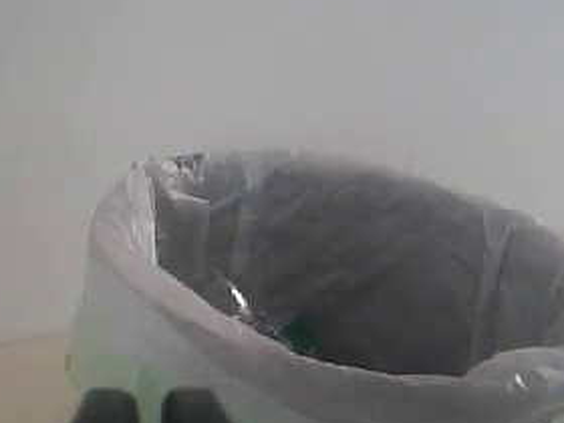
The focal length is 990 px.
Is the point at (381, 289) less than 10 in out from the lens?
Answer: nope
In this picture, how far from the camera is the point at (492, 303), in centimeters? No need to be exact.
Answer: Its depth is about 58 cm.
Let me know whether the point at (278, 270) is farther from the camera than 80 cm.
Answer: nope
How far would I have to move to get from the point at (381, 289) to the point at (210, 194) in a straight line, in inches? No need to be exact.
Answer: Estimated: 5 in.
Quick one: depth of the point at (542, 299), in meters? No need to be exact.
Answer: Roughly 0.55 m from the viewpoint.
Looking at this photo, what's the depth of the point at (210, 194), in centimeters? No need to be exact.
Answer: Looks like 59 cm.
